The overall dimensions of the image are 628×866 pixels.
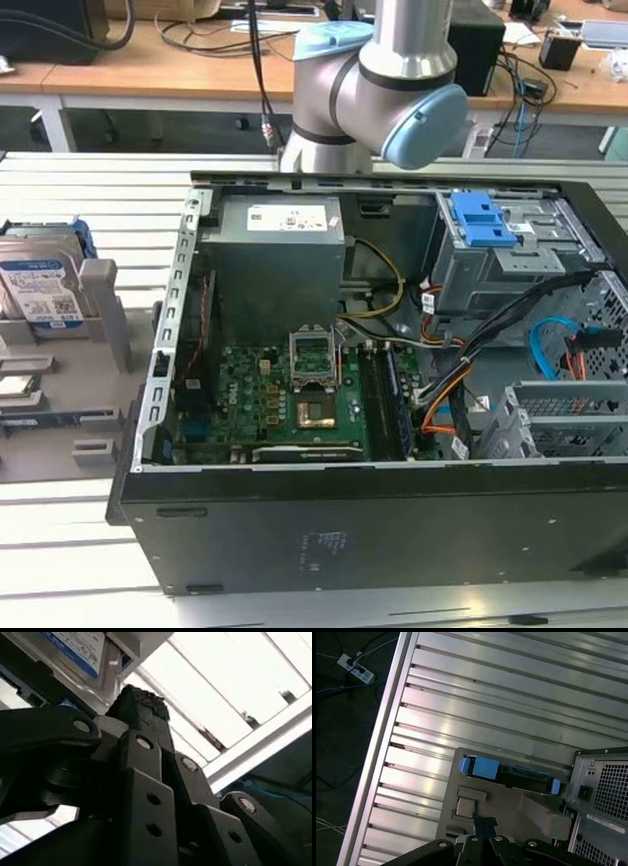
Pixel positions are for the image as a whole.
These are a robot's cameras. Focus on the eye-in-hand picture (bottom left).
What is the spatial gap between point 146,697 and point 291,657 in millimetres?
253

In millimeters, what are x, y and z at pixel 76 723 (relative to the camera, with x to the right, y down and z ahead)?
(-22, -7, 111)

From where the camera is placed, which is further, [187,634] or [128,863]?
[187,634]

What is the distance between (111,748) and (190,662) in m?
0.269

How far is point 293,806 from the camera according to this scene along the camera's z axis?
1514 millimetres

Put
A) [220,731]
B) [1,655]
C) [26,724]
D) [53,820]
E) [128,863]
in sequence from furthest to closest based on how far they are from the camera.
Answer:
[53,820] > [220,731] > [1,655] > [26,724] > [128,863]

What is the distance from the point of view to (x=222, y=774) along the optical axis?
0.444 meters

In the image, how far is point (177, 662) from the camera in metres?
0.372

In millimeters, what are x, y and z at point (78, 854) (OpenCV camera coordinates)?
(-15, 20, 78)

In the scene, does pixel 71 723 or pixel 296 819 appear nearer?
pixel 71 723

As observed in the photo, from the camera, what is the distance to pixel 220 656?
1.218ft

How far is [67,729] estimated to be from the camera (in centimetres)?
10.6

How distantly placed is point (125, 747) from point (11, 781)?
33 mm

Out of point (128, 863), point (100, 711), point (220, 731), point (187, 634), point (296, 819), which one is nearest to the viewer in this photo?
point (128, 863)

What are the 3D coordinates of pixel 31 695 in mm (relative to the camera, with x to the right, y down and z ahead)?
(-65, -28, 213)

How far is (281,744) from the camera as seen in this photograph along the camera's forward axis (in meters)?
0.424

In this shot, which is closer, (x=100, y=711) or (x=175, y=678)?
(x=100, y=711)

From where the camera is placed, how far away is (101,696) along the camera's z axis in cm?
23.4

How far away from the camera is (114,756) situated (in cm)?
11.6

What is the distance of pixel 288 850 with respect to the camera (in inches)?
4.30

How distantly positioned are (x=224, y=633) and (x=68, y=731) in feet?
0.926

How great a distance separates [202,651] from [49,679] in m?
0.192

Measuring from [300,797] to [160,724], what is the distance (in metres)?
1.424
